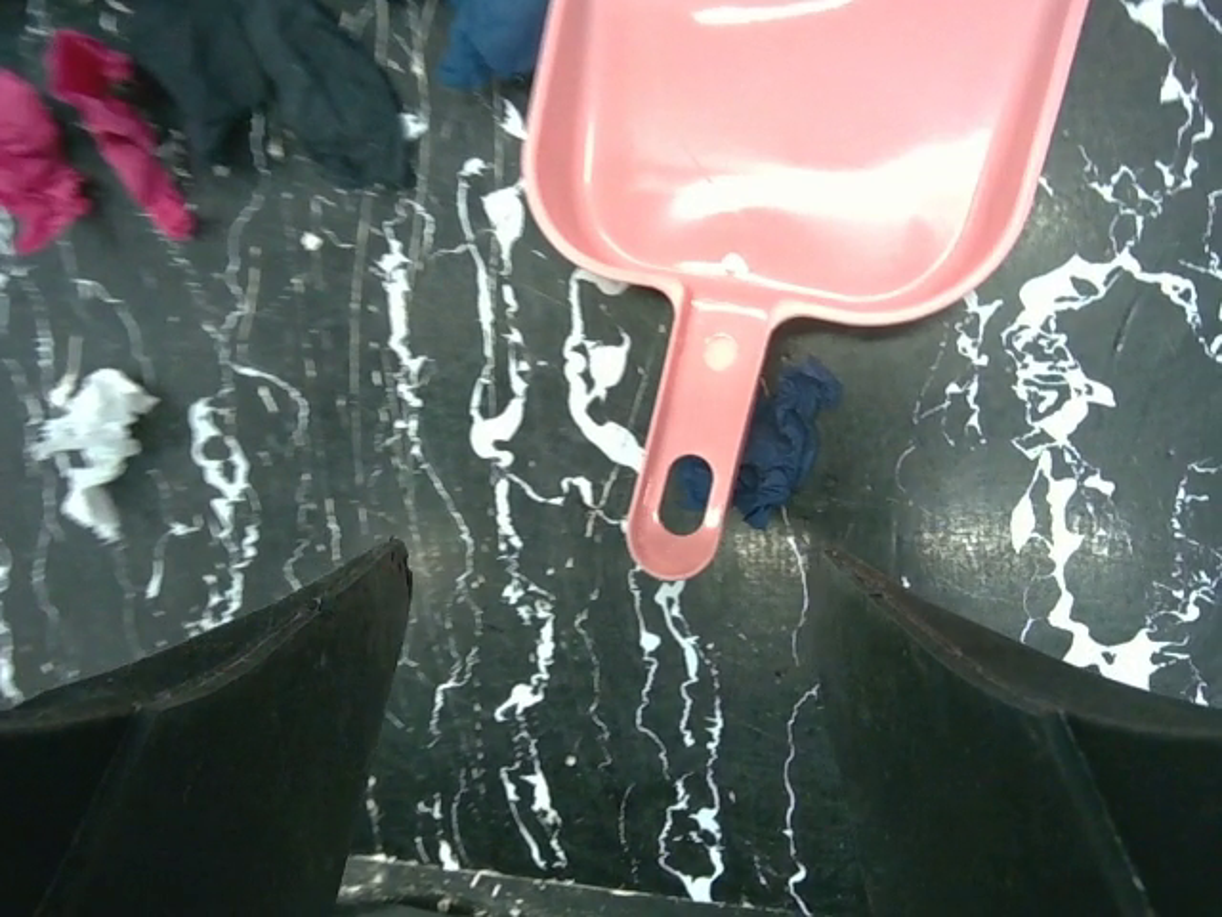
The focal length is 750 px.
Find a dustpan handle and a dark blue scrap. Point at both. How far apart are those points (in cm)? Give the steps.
Dustpan handle: at (718, 339), depth ~ 20.9 cm
Dark blue scrap: at (493, 33), depth ~ 22.6 cm
Gap in the image plane ~ 11.7 cm
Depth gap = 22.6 - 20.9 = 1.7 cm
Distance = sqrt(gap in the image plane**2 + depth gap**2) = sqrt(11.7**2 + 1.7**2) = 11.8 cm
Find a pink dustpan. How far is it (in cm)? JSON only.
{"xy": [766, 161], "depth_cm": 22.6}
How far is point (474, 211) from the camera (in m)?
0.258
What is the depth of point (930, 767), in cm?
9.2
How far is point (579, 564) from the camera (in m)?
0.268
